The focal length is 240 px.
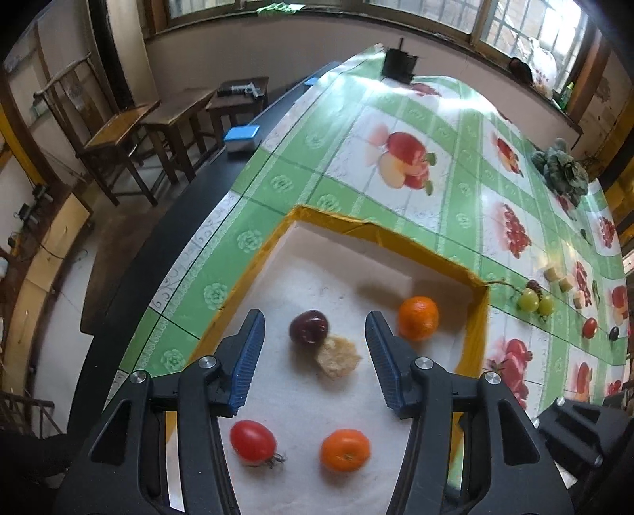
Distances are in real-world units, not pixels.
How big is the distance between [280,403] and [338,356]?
0.06 meters

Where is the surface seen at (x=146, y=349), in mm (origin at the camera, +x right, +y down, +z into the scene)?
(-133, 72, 151)

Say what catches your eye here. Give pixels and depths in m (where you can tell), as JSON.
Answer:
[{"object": "dark plum", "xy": [308, 327], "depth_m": 0.165}, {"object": "black box", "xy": [397, 63], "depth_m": 0.299}, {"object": "small red fruit", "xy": [589, 327]}, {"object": "red tomato", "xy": [253, 441], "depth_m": 0.124}, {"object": "peeled pale fruit", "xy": [338, 354], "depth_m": 0.166}, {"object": "dark berry", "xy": [612, 334]}]

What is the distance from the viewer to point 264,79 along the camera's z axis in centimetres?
99.6

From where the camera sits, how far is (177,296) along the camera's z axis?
17.9 centimetres

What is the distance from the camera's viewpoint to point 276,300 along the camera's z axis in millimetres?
197

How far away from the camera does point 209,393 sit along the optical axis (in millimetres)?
66

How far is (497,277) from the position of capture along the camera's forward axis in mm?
222

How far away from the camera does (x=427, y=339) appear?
0.19 m

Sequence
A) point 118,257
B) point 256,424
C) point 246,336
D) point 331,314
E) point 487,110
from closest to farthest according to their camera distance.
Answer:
point 246,336 < point 256,424 < point 331,314 < point 487,110 < point 118,257

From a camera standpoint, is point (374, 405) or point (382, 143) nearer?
point (374, 405)

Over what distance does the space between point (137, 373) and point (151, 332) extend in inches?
4.51

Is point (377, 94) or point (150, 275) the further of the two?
point (377, 94)

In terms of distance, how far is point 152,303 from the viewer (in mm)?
162

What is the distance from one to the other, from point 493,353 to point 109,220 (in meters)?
1.73

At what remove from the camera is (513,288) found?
0.709ft

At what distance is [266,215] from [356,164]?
4.48 inches

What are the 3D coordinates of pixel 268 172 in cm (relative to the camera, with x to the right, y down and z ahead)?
(-4.7, -9.0, 24.1)
